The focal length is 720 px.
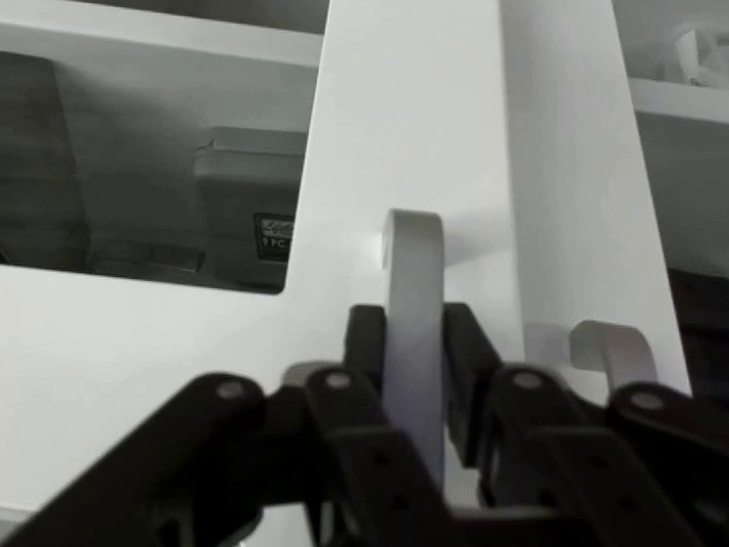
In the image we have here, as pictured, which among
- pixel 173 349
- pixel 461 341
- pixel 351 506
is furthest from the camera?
pixel 173 349

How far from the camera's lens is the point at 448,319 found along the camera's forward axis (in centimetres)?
17.0

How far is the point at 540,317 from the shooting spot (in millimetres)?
247

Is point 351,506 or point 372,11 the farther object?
point 372,11

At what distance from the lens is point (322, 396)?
122mm

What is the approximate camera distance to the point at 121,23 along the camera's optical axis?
1.234 feet

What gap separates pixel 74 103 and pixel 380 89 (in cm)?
23.2

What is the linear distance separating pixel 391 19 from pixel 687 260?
0.293 m

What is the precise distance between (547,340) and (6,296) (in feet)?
0.551

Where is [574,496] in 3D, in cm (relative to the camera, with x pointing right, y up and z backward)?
(2.7, -2.9, -9.8)

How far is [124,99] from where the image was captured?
402 mm

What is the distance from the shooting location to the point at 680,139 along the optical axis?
1.329 ft

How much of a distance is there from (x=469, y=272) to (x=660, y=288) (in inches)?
3.37

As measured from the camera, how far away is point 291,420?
123 mm

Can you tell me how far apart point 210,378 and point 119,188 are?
0.376 meters

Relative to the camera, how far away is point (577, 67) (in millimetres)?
325

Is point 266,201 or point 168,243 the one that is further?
point 168,243

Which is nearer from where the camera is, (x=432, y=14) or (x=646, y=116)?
(x=432, y=14)

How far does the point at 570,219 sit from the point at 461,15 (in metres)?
0.091

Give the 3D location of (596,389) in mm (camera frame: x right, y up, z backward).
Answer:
(68, -35, -223)

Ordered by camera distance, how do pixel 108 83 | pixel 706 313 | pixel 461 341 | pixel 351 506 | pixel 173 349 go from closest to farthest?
pixel 351 506 < pixel 461 341 < pixel 173 349 < pixel 108 83 < pixel 706 313

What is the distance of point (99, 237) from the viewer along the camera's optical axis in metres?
0.503

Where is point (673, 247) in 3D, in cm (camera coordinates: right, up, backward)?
(19.0, 1.6, -47.6)
